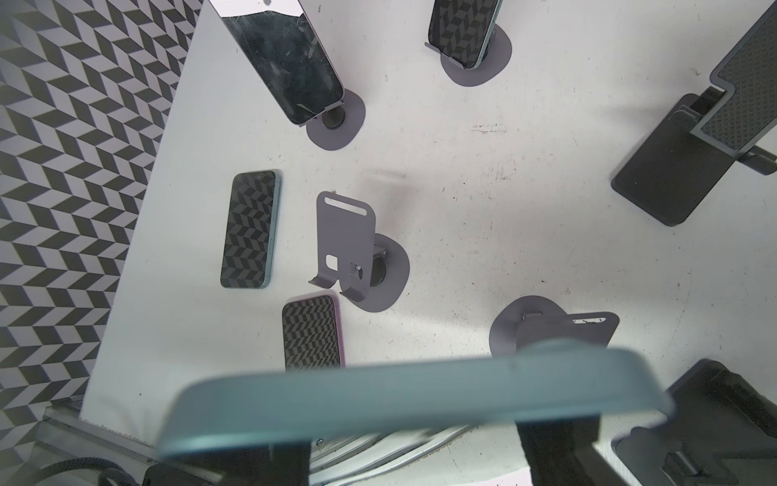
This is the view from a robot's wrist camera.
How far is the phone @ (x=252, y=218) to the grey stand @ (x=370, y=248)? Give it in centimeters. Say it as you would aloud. Twenty-two centimetres
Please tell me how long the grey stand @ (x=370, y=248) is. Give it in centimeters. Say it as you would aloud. Eleven centimetres
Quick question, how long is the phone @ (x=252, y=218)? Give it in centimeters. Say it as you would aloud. Fifteen centimetres
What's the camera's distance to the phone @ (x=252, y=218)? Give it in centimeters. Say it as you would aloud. Thirty-seven centimetres
